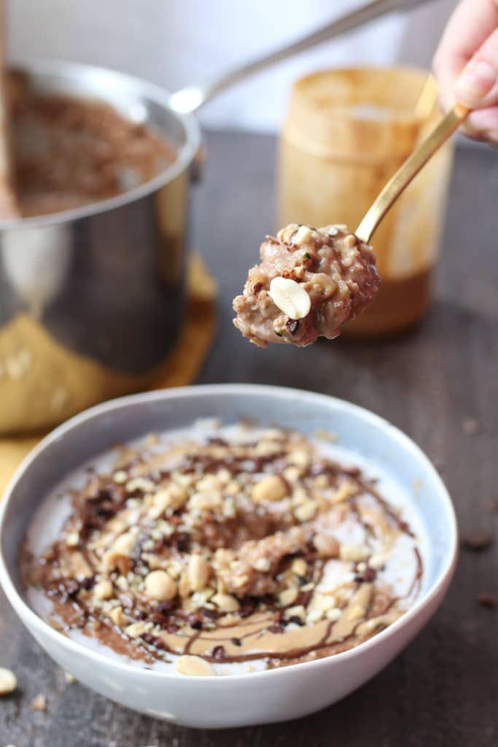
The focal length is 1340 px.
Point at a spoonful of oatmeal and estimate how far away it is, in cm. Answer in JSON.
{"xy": [324, 265], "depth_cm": 44.0}
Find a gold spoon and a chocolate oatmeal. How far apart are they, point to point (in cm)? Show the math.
Gold spoon: at (409, 171), depth ≈ 46.5 cm
Chocolate oatmeal: at (226, 551), depth ≈ 48.2 cm
Offset across the image ≈ 14.8 cm
Depth offset = 48.2 - 46.5 = 1.7 cm
Total distance = √(offset across the image² + depth offset²) = √(14.8² + 1.7²) = 14.9 cm
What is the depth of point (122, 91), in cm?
68.5
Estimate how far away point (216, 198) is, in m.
0.814
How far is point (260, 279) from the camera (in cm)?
44.0
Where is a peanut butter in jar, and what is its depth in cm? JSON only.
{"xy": [356, 170], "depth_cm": 62.0}
